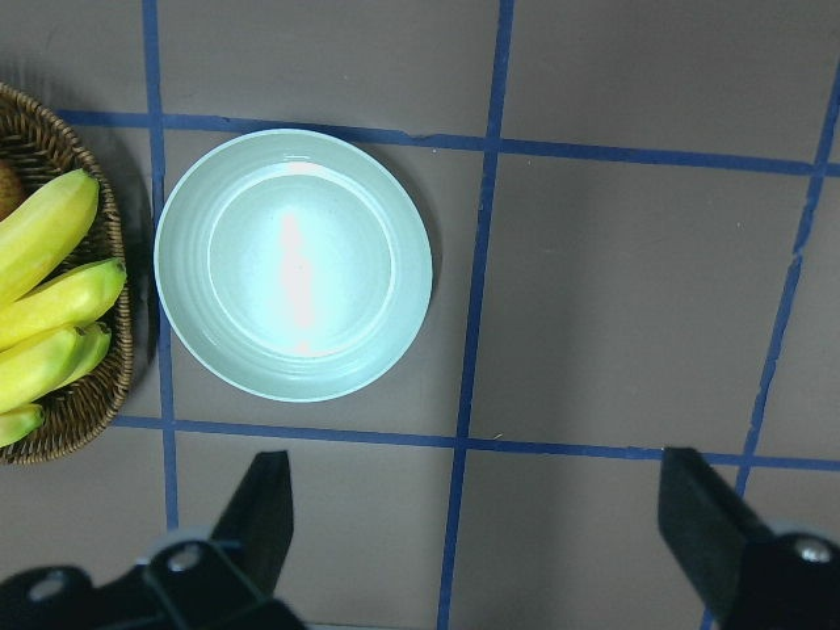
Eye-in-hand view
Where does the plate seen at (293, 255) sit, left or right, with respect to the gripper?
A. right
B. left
B

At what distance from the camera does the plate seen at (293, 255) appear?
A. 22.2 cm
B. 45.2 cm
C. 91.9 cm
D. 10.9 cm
B

